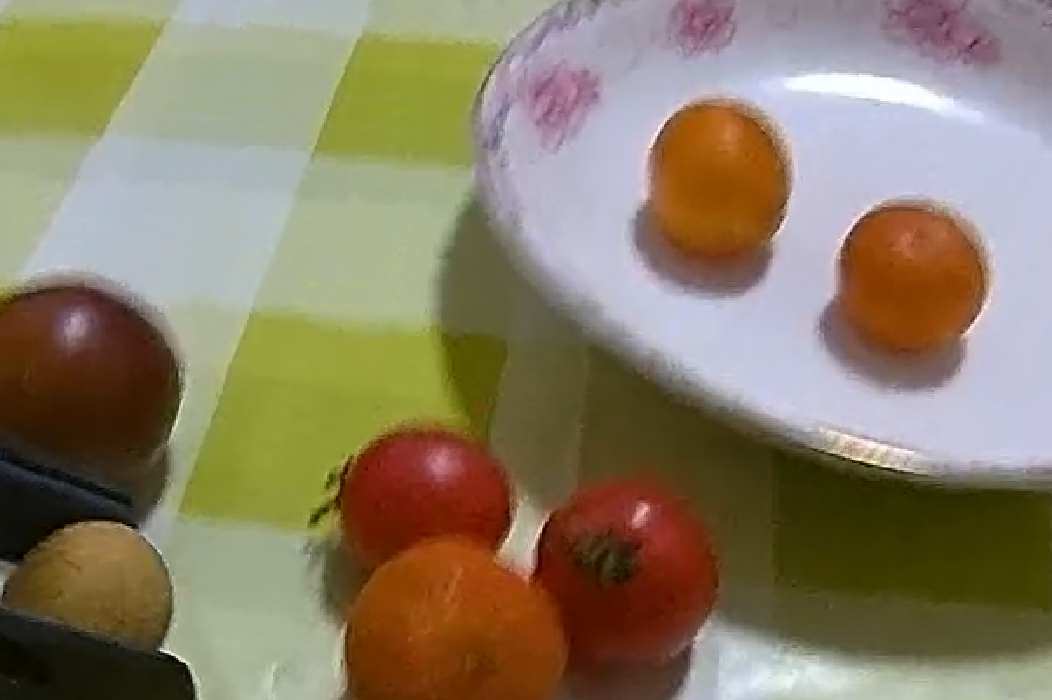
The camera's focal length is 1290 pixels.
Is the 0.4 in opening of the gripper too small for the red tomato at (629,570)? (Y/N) Y.
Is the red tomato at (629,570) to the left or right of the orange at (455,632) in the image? right
